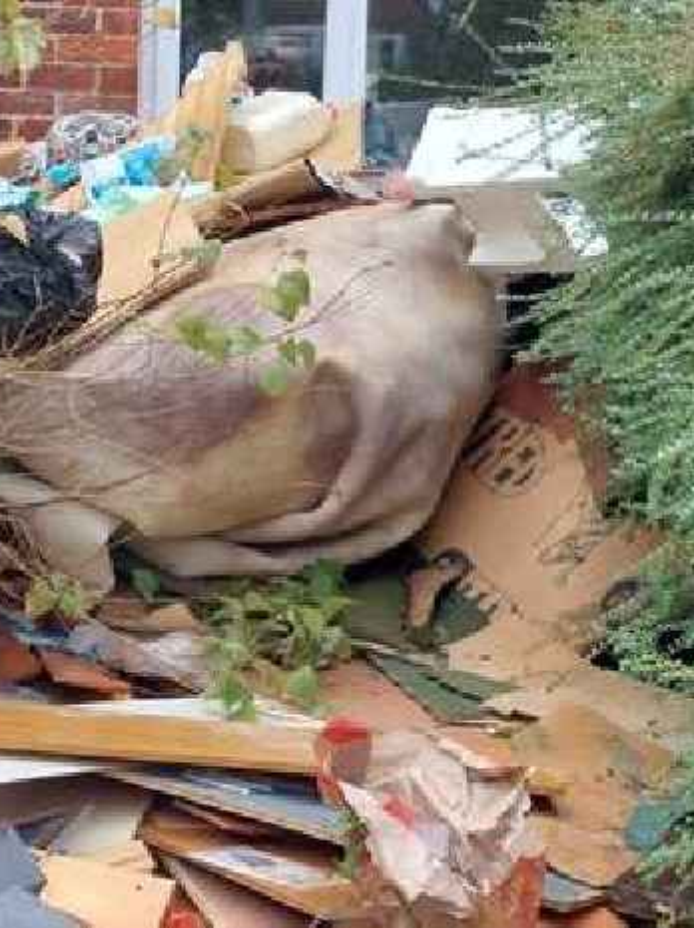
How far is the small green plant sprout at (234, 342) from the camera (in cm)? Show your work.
Edges: (176, 337), (304, 262)
Actual size ≈ 30.7 cm
Size in the image = √((304 - 176)² + (337 - 262)²) = 148 px
Focal length ≈ 2060 px
Depth = focal length × actual size / size in the image = 2060 × 30.7 / 148 = 427.3 cm
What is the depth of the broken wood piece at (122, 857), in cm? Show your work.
Edges: (79, 854), (153, 872)
Actual size ≈ 14.1 cm
Size in the image = √((153 - 79)² + (872 - 854)²) = 76 px
Depth = focal length × actual size / size in the image = 2060 × 14.1 / 76 = 382.2 cm
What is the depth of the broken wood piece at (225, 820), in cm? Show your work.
Edges: (164, 803), (283, 836)
Actual size ≈ 22.9 cm
Size in the image = √((283 - 164)² + (836 - 803)²) = 123 px
Depth = focal length × actual size / size in the image = 2060 × 22.9 / 123 = 383.5 cm
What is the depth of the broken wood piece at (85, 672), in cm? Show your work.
Edges: (39, 661), (131, 688)
Actual size ≈ 20.2 cm
Size in the image = √((131 - 39)² + (688 - 661)²) = 96 px
Depth = focal length × actual size / size in the image = 2060 × 20.2 / 96 = 433.5 cm
